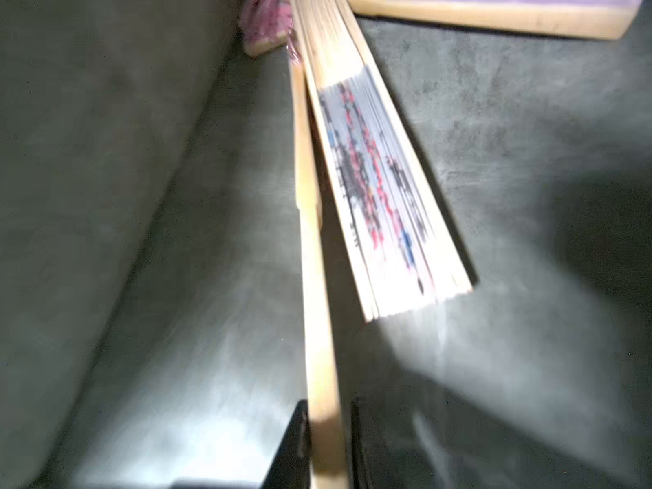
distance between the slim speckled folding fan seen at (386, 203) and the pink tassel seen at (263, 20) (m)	0.136
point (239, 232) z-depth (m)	0.139
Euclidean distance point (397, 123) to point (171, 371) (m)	0.150
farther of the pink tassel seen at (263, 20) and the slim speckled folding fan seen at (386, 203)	pink tassel
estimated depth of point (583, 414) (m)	0.088
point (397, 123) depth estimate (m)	0.134
